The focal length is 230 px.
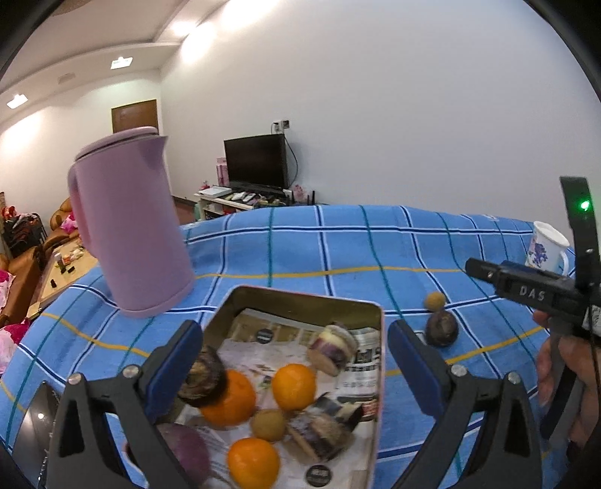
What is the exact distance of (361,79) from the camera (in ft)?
3.56

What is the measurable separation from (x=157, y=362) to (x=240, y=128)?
2325mm

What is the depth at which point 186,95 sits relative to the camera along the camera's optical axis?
231.5 centimetres

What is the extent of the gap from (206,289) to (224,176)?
223.0 centimetres

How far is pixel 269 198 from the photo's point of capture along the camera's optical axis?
1.73 m

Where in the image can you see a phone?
[36,425]

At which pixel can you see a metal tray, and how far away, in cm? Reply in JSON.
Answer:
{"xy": [301, 297], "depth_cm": 21.8}

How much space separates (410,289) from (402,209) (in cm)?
16.3

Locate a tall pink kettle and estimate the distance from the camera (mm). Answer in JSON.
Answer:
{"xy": [132, 226], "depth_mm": 209}

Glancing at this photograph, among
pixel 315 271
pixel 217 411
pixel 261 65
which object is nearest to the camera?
pixel 217 411

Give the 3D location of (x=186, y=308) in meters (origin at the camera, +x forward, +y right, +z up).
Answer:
(0.268, -0.140, -0.066)

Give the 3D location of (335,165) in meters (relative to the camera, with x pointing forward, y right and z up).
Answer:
(1.507, 0.288, 0.645)

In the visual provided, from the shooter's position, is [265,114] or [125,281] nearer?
[125,281]

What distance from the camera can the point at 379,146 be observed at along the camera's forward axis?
1243mm

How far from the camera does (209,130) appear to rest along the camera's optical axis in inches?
89.48

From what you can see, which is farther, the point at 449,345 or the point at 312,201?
the point at 312,201

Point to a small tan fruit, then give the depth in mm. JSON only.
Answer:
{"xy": [268, 424], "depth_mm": 126}

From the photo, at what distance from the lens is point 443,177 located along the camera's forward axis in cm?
105.7

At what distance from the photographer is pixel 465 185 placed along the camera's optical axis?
98.4 centimetres

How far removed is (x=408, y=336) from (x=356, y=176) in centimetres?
151.3

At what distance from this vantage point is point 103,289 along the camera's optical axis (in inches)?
10.67
